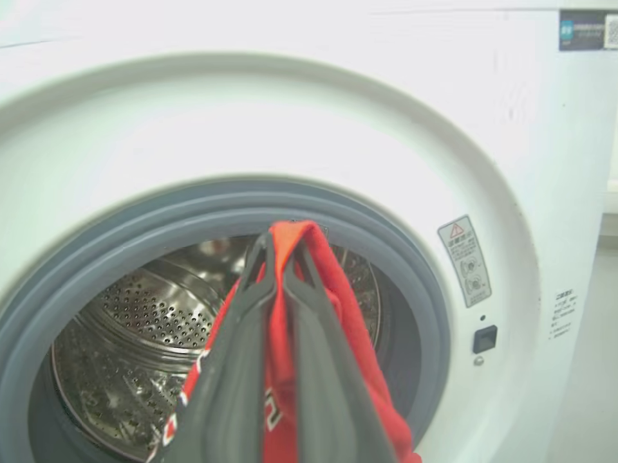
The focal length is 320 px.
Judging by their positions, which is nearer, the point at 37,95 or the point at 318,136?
the point at 37,95

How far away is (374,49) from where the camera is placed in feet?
0.54

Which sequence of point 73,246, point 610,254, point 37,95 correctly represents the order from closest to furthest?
point 37,95, point 73,246, point 610,254

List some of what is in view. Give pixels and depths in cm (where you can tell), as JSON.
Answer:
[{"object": "red garment", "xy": [339, 290]}, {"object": "perforated drum", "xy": [146, 308], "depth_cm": 58.2}]

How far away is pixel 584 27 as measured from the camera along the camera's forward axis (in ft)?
0.67

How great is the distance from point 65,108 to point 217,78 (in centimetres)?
7.1

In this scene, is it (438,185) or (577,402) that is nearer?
(438,185)

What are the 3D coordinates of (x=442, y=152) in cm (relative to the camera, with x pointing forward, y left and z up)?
(20.9, -8.5, 5.1)

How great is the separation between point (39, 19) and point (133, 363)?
1.905 feet

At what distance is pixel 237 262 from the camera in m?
0.58

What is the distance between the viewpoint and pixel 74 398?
28.6cm

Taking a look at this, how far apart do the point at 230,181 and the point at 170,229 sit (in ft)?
0.14

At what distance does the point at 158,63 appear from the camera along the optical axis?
13.4 centimetres

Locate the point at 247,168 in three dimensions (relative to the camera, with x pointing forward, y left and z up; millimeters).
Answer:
(175, 35, 36)

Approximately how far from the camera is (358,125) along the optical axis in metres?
0.19

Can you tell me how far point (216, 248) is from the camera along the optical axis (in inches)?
22.49

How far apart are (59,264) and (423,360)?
270 mm

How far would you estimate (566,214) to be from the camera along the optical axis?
248mm
